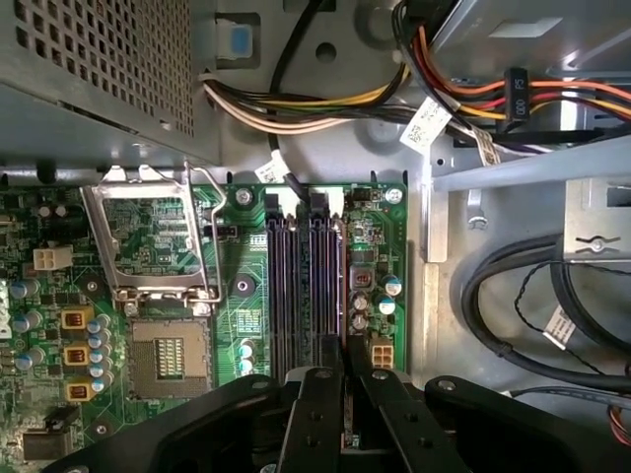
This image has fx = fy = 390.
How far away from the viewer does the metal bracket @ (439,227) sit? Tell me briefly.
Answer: Estimated at 7.7 inches.
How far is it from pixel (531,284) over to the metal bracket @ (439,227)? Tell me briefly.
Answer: Around 2.5 inches, point to point.
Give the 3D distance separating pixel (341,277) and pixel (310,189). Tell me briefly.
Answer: Roughly 1.7 inches.
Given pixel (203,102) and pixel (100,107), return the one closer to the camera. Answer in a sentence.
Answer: That's pixel (100,107).
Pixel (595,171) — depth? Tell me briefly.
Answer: Approximately 3.1 inches.
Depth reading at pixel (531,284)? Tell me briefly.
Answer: Estimated at 8.1 inches.
